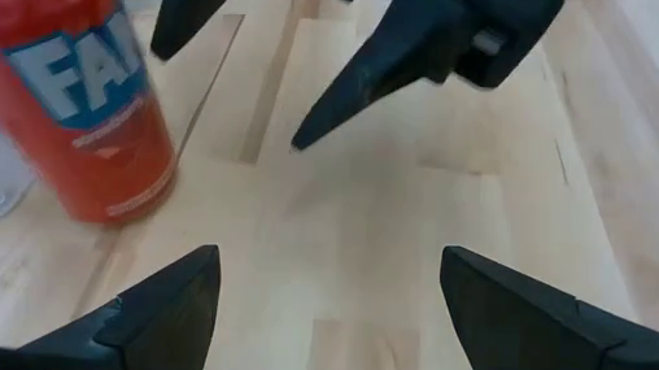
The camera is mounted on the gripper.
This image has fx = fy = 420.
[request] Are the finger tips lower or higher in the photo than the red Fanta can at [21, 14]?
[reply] lower
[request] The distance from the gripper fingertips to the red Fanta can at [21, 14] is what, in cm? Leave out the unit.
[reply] 12.7
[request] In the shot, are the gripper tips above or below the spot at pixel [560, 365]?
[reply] above
